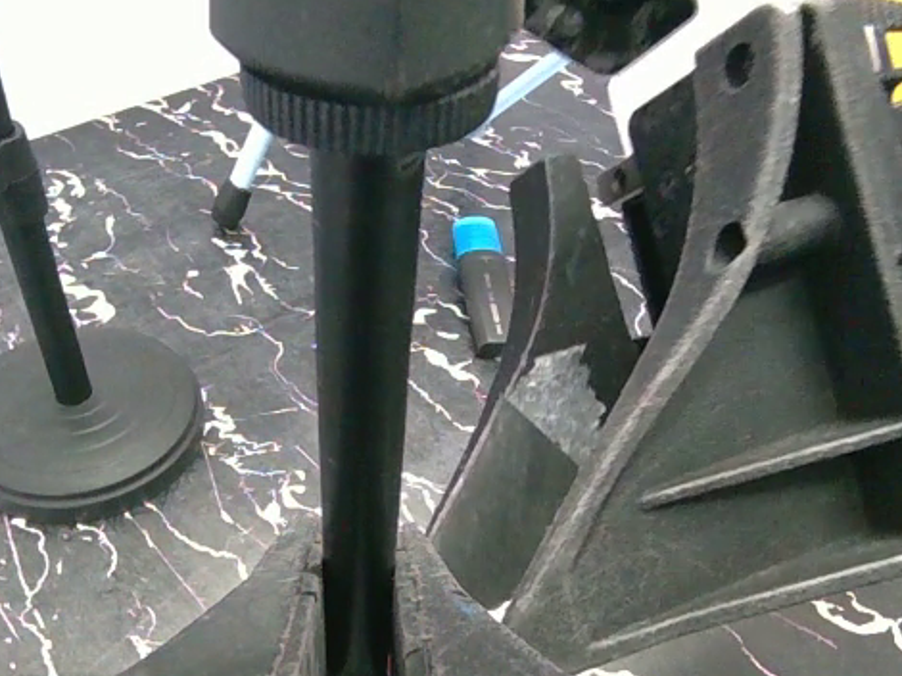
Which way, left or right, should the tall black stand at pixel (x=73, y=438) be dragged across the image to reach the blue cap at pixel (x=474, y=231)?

Right.

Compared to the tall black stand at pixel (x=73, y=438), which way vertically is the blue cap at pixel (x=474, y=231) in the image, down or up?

Up.

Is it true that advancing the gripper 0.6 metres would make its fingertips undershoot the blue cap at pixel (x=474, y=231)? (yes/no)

No.

